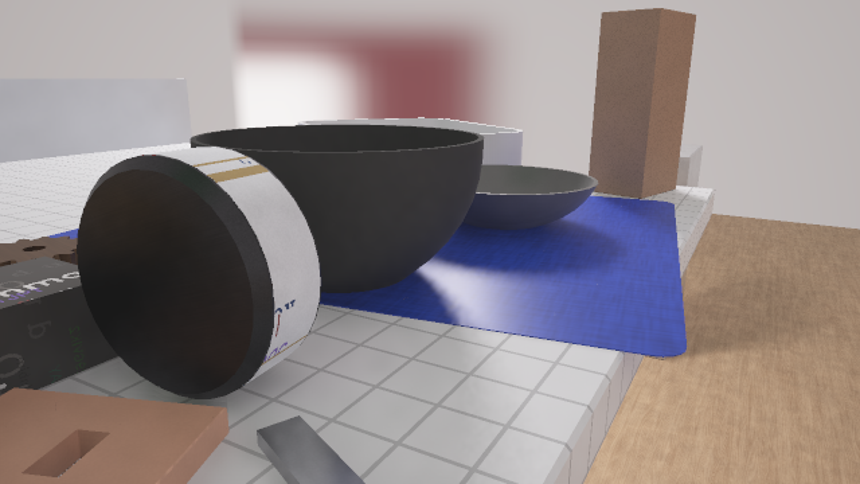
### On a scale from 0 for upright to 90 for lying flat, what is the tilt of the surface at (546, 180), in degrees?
Approx. 35°.

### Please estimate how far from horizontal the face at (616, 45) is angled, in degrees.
Approx. 90°.

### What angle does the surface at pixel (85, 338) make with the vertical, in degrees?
Approx. 0°.

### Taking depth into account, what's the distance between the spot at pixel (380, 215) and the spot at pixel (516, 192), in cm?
Approx. 27 cm.

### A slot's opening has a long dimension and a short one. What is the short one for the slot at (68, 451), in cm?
Approx. 1 cm.

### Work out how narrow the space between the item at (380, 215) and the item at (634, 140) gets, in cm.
Approx. 26 cm.

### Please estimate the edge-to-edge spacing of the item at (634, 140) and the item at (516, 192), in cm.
Approx. 9 cm.

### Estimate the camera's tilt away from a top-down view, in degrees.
Approx. 75°.

